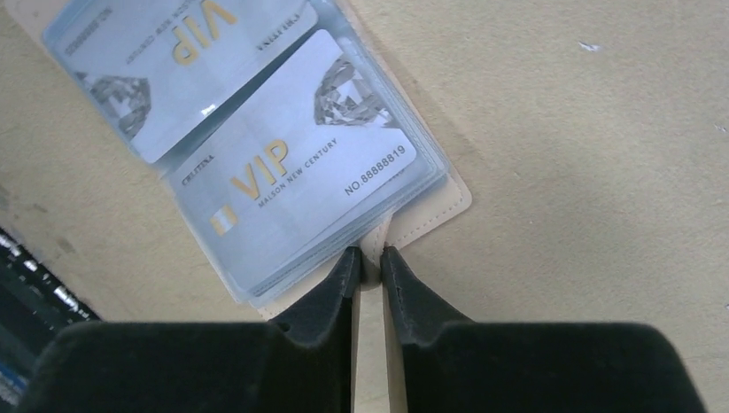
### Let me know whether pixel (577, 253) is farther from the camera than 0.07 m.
yes

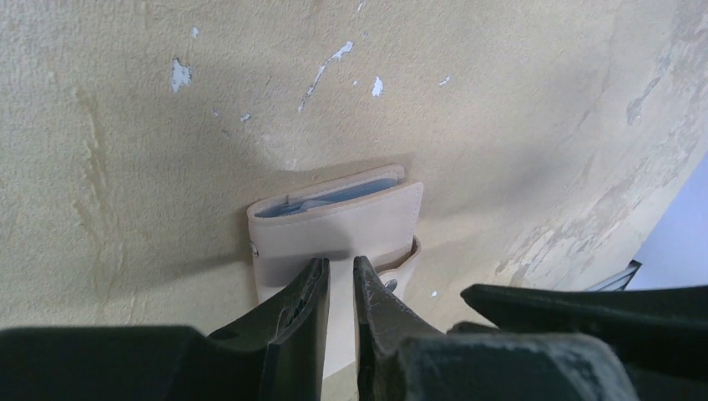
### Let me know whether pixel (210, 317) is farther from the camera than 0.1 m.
yes

